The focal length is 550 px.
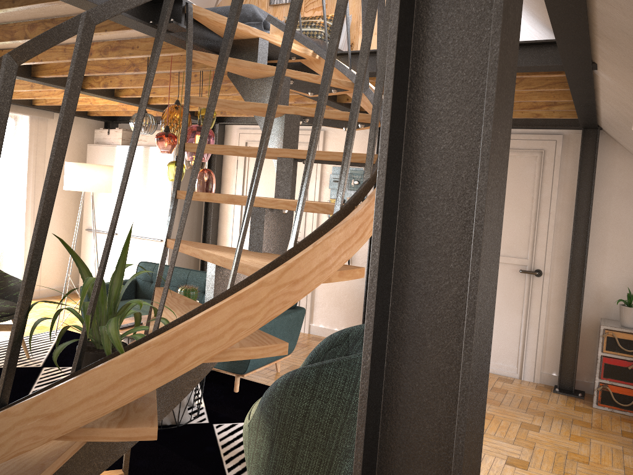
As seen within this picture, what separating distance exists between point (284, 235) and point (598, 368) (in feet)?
11.3

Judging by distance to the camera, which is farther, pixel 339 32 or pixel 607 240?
pixel 607 240

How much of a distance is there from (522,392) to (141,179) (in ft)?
15.7

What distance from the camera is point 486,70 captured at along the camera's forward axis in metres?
0.69

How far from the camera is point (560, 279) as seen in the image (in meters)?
5.02

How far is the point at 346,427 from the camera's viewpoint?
2.39m

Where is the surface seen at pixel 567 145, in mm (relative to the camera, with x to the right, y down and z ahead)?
(2290, -624, 4991)

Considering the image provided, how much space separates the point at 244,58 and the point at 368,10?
1184 millimetres

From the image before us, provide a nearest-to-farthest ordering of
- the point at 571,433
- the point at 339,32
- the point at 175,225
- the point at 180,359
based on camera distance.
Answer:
1. the point at 180,359
2. the point at 339,32
3. the point at 571,433
4. the point at 175,225

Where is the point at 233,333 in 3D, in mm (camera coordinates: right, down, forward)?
(-250, 361, 1657)

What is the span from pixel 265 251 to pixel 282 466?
1021mm

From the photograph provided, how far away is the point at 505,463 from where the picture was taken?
345cm

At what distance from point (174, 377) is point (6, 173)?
5.83m

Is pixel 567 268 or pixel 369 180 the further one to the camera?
pixel 567 268

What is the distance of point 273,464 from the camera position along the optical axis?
2.54 m

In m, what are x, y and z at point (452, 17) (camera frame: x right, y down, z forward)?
(0.18, -0.25, 0.71)

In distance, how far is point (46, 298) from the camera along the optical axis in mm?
6957

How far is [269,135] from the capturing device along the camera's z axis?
1.74 metres

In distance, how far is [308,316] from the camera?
6.21 m

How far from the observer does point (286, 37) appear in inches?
69.9

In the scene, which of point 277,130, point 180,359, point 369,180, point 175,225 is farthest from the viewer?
point 175,225

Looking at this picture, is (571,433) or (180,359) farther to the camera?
(571,433)

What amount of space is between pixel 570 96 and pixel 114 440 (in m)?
3.55
